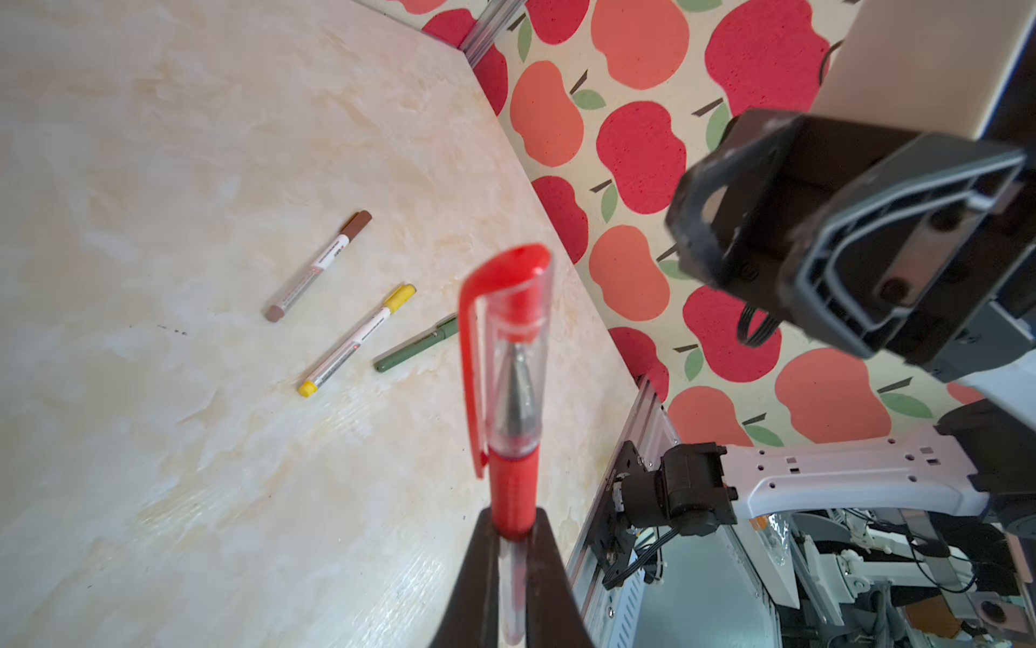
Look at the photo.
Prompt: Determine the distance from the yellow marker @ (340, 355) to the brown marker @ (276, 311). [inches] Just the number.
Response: 2.1

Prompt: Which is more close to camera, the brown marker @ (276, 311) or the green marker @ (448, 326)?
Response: brown marker

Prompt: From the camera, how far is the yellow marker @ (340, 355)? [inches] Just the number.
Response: 11.3

